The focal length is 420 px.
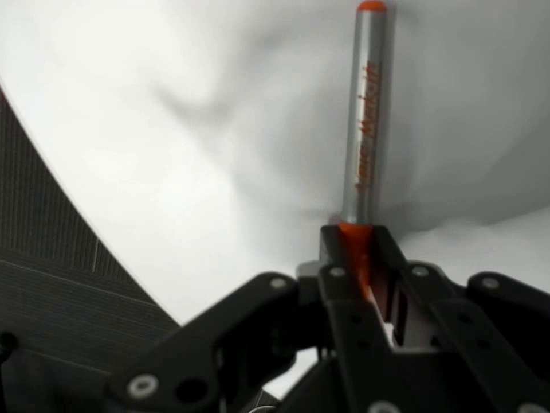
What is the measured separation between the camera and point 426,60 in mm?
147

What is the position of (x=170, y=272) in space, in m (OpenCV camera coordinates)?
(-0.047, 0.029, 0.188)

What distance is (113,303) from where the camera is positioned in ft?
3.666

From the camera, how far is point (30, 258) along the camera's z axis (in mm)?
1069

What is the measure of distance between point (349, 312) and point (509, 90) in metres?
0.107

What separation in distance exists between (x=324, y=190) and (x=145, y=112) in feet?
0.243

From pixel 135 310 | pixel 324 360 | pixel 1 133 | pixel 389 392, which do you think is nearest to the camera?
pixel 389 392

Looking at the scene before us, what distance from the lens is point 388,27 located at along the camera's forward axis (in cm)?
14.2

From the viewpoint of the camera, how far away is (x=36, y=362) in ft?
4.045

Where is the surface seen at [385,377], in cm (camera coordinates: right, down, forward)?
(2.0, 3.1, 7.7)

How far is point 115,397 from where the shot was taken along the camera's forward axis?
0.260 ft

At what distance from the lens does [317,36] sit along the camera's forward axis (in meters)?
0.143

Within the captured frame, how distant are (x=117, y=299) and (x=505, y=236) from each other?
109.1 centimetres

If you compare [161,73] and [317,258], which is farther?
[317,258]

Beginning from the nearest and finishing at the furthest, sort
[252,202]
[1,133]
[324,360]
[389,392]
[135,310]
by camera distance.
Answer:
[389,392] → [324,360] → [252,202] → [1,133] → [135,310]

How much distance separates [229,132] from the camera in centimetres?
15.8

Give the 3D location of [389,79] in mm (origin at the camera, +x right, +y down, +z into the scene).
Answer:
(41, -45, 150)

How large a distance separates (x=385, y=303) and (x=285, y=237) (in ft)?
0.182

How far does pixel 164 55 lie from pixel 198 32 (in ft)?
0.047

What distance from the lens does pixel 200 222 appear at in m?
0.177

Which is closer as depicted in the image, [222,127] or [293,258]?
[222,127]

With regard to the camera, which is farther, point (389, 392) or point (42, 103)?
point (42, 103)

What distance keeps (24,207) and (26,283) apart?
22.5 cm
